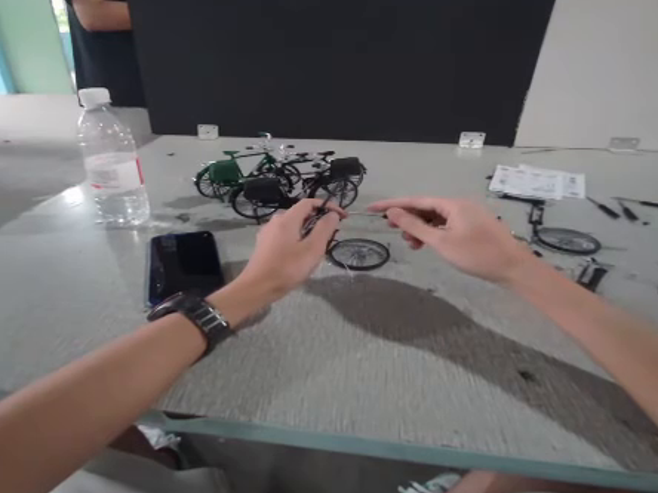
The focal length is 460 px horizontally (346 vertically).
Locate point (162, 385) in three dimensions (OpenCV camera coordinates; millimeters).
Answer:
(-114, 124, 321)

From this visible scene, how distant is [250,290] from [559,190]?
580 mm

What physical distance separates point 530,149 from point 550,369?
73.0 cm

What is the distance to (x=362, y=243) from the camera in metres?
0.540

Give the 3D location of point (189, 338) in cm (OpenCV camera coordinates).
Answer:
(-10.1, 8.7, 33.7)

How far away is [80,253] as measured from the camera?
1.700 feet

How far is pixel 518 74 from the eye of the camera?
0.872m

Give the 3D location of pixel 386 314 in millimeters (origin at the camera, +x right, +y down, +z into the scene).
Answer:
(50, 79, 436)

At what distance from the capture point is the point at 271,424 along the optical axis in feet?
1.069

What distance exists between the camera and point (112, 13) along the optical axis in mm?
1038

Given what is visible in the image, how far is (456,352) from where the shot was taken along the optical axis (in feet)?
1.307

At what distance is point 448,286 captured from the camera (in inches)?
19.07

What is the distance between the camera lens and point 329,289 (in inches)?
18.31

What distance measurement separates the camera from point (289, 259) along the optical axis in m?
0.391
